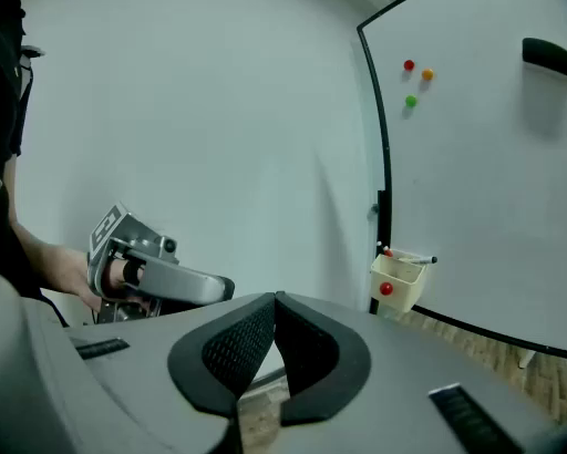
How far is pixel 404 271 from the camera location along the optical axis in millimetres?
358

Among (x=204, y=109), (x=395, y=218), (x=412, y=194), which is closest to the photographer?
(x=412, y=194)

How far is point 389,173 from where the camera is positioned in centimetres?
39.6

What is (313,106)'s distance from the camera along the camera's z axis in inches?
30.29

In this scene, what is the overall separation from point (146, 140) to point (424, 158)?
846 mm

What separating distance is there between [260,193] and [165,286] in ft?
2.01

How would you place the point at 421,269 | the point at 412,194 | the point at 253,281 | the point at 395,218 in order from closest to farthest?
the point at 421,269 → the point at 412,194 → the point at 395,218 → the point at 253,281

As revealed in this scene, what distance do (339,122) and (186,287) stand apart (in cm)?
111.0

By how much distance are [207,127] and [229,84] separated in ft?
0.76

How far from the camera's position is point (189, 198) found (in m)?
0.56

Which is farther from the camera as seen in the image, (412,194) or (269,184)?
(269,184)

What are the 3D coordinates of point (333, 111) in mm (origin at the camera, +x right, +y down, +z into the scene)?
(312, -691, 847)

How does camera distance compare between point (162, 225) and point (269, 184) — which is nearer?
point (162, 225)

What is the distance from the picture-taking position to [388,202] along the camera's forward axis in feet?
1.36

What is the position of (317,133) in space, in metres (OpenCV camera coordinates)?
(0.185, -0.498, 0.803)

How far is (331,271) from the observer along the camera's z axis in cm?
100.7

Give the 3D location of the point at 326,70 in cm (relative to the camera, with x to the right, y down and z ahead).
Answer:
(28.4, -98.7, 78.2)

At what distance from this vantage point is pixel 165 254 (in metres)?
0.18

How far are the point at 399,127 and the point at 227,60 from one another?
2.480 feet

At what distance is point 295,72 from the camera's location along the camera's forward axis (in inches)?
26.81

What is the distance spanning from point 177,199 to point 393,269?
70.7cm

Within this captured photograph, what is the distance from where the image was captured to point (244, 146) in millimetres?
625
